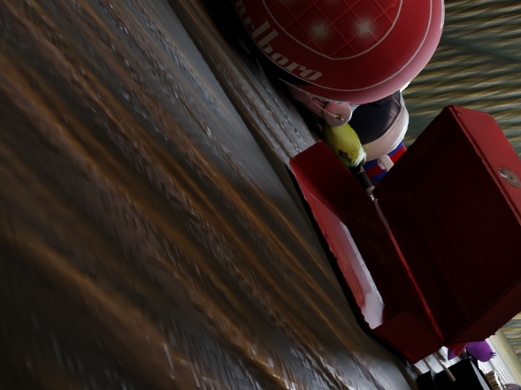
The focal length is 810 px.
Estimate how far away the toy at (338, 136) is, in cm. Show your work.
Endpoints: (320, 114), (364, 165)
Actual span ≈ 7.9 cm
Span in pixels = √((364 − 320)² + (165 − 114)²) = 67 px
Depth = focal length × actual span / span in pixels = 810 × 7.9 / 67 = 95.5 cm
